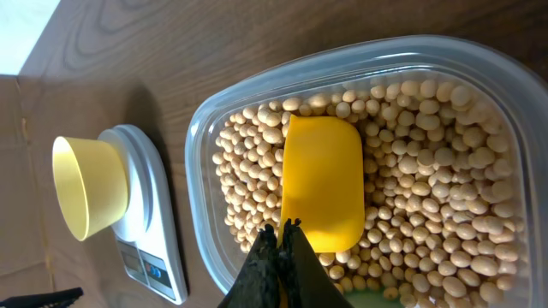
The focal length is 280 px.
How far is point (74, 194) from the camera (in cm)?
35.6
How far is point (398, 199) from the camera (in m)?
0.118
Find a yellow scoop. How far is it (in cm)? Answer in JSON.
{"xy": [322, 198], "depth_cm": 11.0}
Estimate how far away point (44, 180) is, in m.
0.801
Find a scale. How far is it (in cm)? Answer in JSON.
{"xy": [145, 227], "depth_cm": 32.3}
